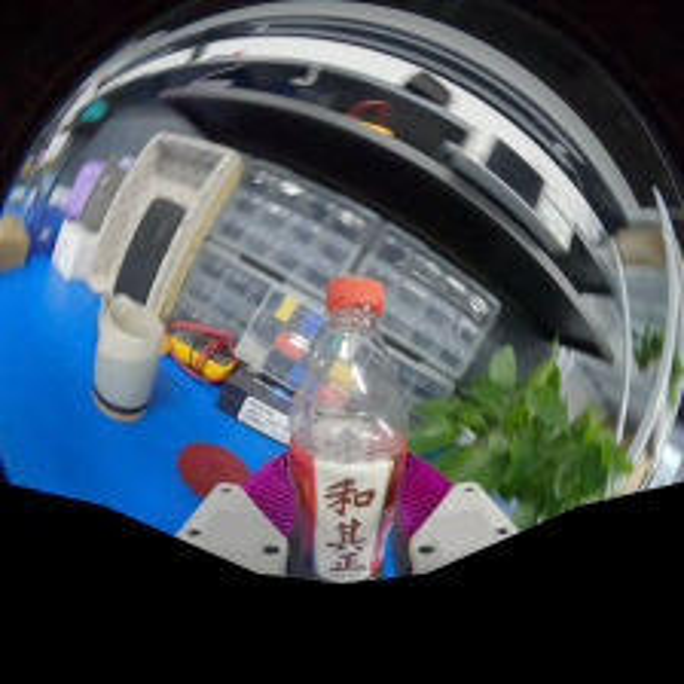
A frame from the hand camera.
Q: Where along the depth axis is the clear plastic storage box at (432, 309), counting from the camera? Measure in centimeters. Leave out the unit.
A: 46.6
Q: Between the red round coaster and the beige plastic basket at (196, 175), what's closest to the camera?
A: red round coaster
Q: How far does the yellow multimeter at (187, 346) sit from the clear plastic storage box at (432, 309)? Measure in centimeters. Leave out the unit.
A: 41.9
